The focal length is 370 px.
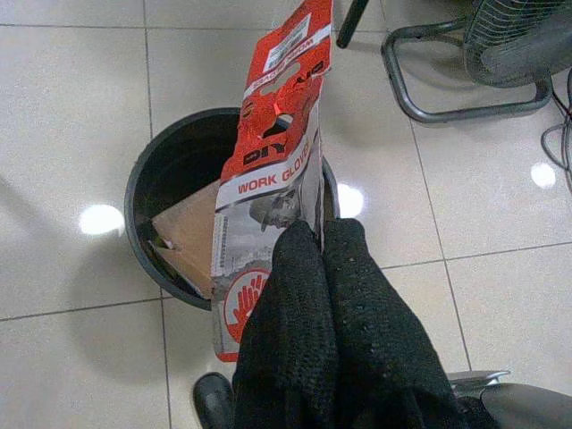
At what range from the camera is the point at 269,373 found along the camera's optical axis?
0.057 m

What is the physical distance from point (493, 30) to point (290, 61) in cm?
62.3

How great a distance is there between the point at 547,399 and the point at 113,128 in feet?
2.412

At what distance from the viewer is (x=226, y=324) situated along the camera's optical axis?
141 mm

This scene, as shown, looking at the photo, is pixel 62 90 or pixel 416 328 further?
pixel 62 90

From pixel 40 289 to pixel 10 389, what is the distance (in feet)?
0.498

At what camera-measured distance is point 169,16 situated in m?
0.757

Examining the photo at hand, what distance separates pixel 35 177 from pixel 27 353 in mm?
293

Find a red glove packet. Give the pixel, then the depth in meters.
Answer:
(269,179), 0.138 meters

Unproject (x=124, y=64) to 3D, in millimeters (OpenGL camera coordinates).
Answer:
(-332, 296, -711)

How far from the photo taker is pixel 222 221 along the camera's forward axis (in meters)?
0.148

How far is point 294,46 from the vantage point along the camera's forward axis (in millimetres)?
152

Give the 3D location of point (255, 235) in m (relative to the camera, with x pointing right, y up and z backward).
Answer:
(-0.014, -0.008, -0.137)

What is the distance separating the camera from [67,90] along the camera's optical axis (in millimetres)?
674

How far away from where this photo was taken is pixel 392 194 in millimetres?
782

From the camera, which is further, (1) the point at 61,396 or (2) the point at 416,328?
(1) the point at 61,396

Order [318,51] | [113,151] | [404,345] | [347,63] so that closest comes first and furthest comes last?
[404,345] → [318,51] → [113,151] → [347,63]

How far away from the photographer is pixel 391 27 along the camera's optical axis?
2.882 ft
